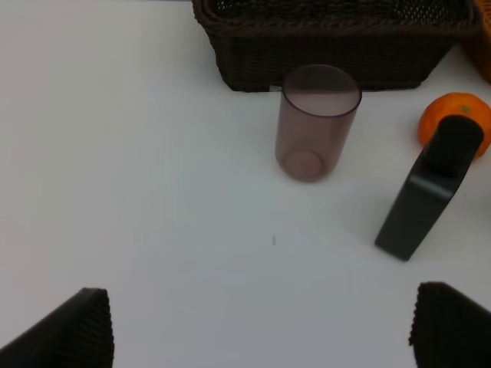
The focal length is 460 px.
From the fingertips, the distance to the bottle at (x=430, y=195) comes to 9.9 inches.
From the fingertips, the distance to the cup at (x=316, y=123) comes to 11.0 inches.
